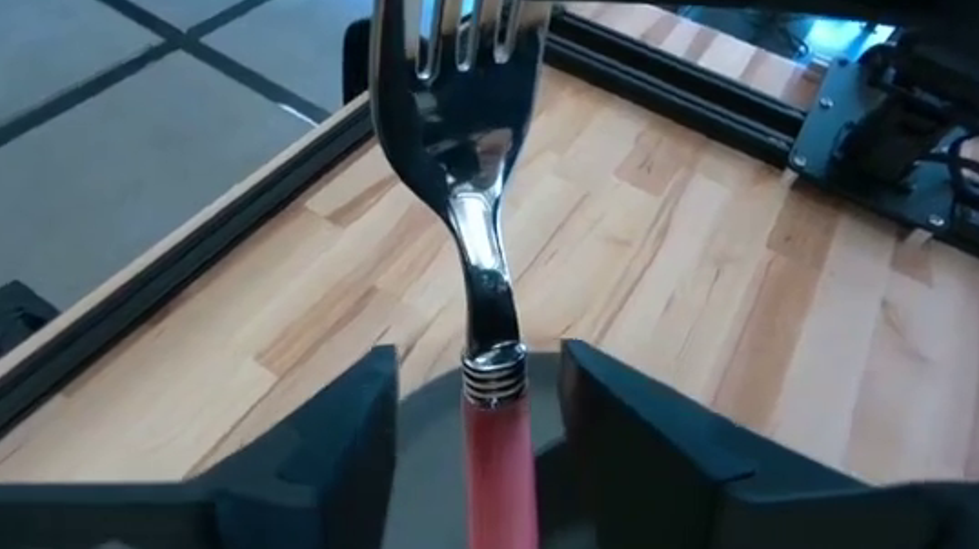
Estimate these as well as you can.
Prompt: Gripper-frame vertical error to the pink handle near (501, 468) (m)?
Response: 0.022 metres down

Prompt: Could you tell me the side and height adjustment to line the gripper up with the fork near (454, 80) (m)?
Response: 0.004 metres to the left / 0.050 metres up

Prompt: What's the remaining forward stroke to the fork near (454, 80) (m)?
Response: 0.023 metres

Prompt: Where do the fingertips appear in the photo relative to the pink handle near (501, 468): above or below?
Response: above

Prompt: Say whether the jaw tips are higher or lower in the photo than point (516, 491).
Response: higher

